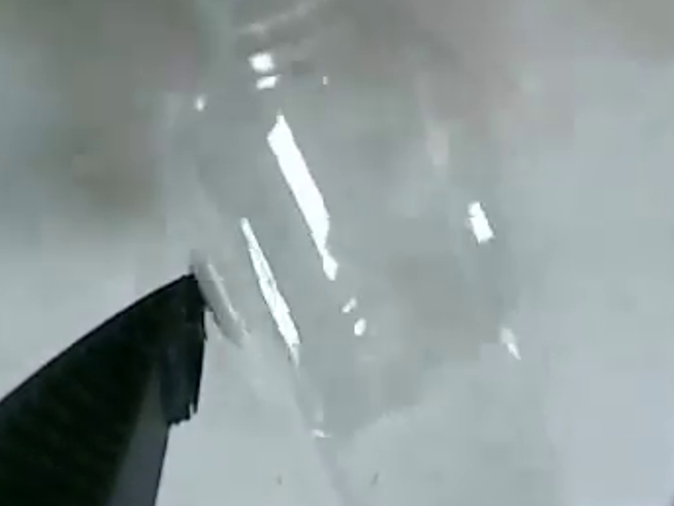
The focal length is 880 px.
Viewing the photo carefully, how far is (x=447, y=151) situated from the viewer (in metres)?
0.153

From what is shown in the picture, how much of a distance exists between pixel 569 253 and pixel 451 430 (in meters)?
0.046

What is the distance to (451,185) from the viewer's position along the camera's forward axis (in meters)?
0.157

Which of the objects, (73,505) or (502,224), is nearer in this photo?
(73,505)

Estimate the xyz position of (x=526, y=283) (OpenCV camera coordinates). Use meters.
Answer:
(0.036, 0.006, 0.173)

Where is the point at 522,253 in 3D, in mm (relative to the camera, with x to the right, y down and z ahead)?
(35, 0, 169)

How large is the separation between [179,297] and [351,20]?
0.050 m

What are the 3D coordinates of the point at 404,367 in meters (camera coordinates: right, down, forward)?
(0.013, 0.023, 0.177)

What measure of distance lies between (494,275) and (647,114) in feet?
0.129

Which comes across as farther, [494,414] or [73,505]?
[494,414]

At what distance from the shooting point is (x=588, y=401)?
0.196 m

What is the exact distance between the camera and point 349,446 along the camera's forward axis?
0.184 metres

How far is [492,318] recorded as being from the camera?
0.579 ft

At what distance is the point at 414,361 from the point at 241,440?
0.037m

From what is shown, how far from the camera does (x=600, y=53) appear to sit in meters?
0.148

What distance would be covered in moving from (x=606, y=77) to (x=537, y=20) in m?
0.018

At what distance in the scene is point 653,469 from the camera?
0.710ft

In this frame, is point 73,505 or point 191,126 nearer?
point 73,505

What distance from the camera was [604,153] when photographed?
0.160 meters

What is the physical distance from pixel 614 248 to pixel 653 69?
0.037m

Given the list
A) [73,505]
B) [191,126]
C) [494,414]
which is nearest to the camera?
[73,505]

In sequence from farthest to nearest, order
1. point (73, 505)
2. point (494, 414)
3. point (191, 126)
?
1. point (494, 414)
2. point (191, 126)
3. point (73, 505)

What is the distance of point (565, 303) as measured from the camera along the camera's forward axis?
0.586ft
